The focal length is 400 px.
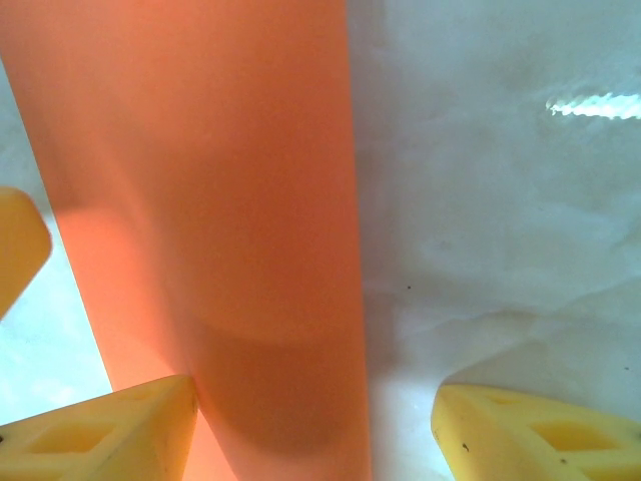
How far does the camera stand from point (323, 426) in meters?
0.090

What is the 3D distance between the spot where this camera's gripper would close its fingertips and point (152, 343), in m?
0.045

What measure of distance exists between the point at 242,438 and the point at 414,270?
0.060m

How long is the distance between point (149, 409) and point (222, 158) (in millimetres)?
48

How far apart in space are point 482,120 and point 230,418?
84 millimetres

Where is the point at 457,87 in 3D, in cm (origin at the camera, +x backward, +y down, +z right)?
(-6.3, -2.5, 2.2)

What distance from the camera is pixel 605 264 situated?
0.067 metres

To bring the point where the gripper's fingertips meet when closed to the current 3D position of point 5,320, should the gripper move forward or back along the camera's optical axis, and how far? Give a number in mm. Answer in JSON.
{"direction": "forward", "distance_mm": 28}

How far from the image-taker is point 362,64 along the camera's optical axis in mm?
65

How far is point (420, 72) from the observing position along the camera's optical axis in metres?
0.064

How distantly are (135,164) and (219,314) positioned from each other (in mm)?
35

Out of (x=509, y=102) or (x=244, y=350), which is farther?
(x=244, y=350)

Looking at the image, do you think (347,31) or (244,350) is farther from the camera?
(244,350)

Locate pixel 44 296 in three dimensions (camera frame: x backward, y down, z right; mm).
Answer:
(-112, 15, -79)

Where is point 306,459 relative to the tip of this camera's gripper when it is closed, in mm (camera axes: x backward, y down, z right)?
(0, 16, -4)

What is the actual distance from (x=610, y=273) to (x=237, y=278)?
0.068m

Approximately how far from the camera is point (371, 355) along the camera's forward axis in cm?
8.7

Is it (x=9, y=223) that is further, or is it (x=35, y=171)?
(x=35, y=171)

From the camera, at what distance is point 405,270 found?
7.7cm

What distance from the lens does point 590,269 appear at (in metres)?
0.068

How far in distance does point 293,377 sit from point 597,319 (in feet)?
0.196

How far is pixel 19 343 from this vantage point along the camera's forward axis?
0.124 meters

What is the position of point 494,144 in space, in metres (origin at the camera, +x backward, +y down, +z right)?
(-0.065, -0.017, 0.029)

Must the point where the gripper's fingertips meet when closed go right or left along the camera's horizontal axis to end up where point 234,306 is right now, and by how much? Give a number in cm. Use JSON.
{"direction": "left", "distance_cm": 1.9}

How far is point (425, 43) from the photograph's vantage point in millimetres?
62
